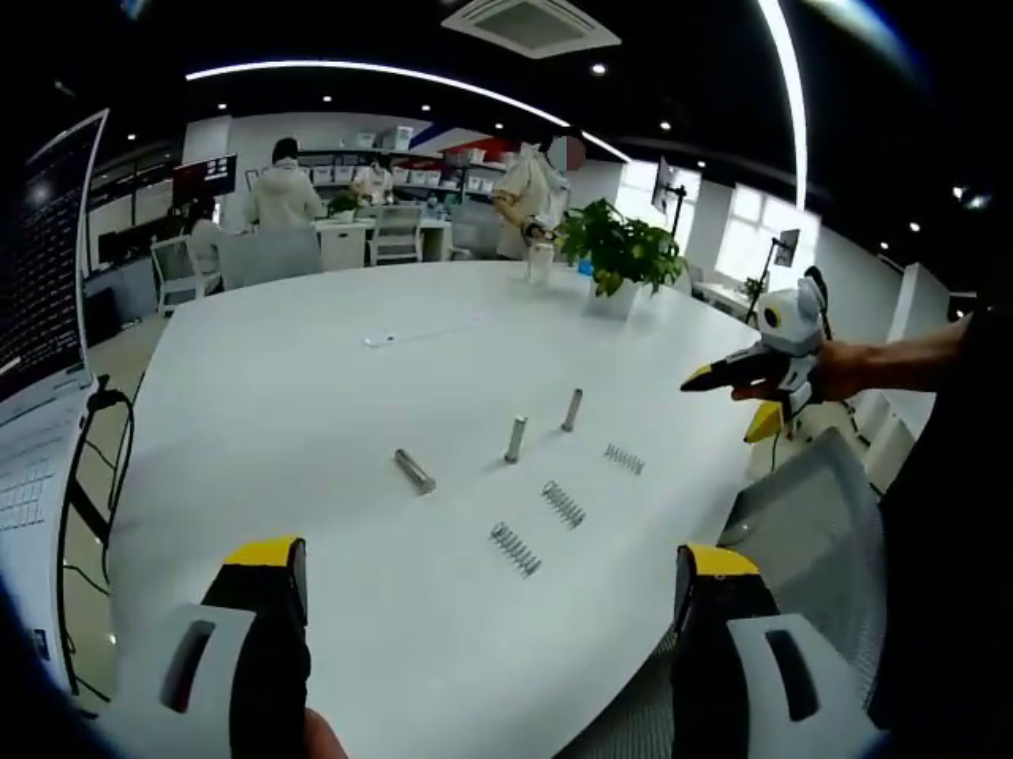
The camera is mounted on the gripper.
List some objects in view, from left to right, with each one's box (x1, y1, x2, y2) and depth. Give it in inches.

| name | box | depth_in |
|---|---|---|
| white desk | [109, 262, 755, 759] | 13.2 |
| white chair | [220, 228, 323, 291] | 36.9 |
| white desk | [315, 218, 451, 270] | 99.0 |
| green potted plant | [328, 191, 361, 223] | 112.1 |
| white chair | [369, 206, 423, 266] | 110.7 |
| metal cylindrical pin | [394, 449, 435, 493] | 12.3 |
| gray mesh chair | [450, 201, 502, 259] | 99.1 |
| metal spring | [489, 522, 541, 577] | 11.1 |
| metal cylindrical pin | [503, 416, 527, 463] | 13.4 |
| metal spring | [541, 481, 586, 530] | 13.0 |
| green potted plant | [559, 199, 684, 318] | 31.7 |
| metal spring | [603, 443, 644, 476] | 15.6 |
| black computer monitor | [652, 158, 674, 215] | 68.2 |
| white desk | [696, 283, 750, 319] | 106.1 |

